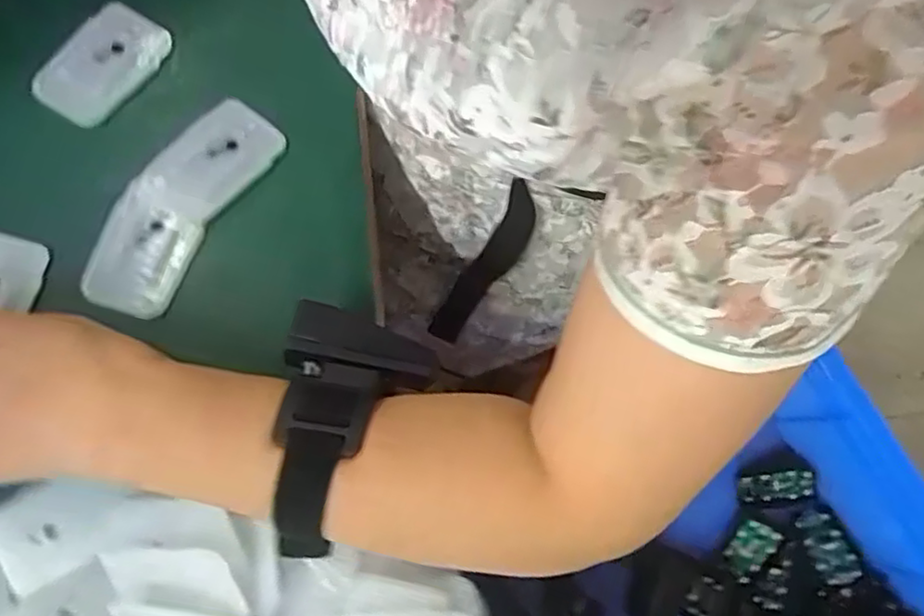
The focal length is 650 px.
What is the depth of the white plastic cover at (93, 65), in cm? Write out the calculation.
Edge pixels: (148, 18), (56, 114)
Real size ~ 7.6 cm
Size in the image = sqrt((148 - 56)**2 + (114 - 18)**2) = 133 px
Depth = focal length * real size / size in the image = 650 * 7.6 / 133 = 37.1 cm
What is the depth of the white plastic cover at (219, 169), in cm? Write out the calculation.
Edge pixels: (163, 206), (263, 116)
Real size ~ 7.4 cm
Size in the image = sqrt((263 - 163)**2 + (206 - 116)**2) = 135 px
Depth = focal length * real size / size in the image = 650 * 7.4 / 135 = 35.6 cm
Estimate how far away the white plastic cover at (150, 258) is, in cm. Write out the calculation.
Edge pixels: (158, 180), (94, 306)
Real size ~ 7.5 cm
Size in the image = sqrt((158 - 94)**2 + (306 - 180)**2) = 141 px
Depth = focal length * real size / size in the image = 650 * 7.5 / 141 = 34.6 cm
